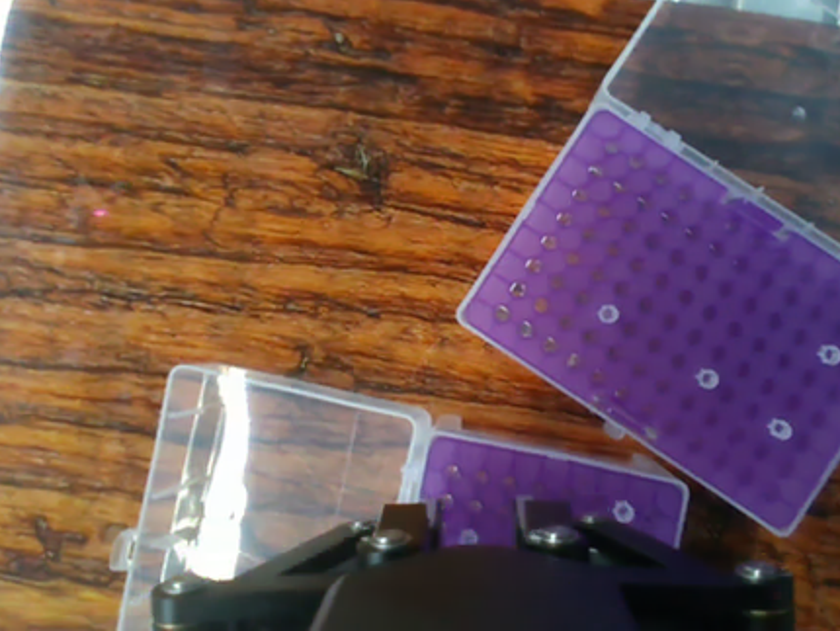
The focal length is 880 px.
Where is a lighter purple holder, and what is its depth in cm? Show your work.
Location: (655, 295)
Endpoints: (620, 426), (764, 210)
Size in the image = √((764 - 620)² + (426 - 210)²) = 260 px
True size ≈ 8.0 cm
Depth = focal length · true size / size in the image = 880 · 8.0 / 260 = 27.1 cm
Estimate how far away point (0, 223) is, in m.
0.31
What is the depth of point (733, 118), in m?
0.32
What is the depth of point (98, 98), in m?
0.31
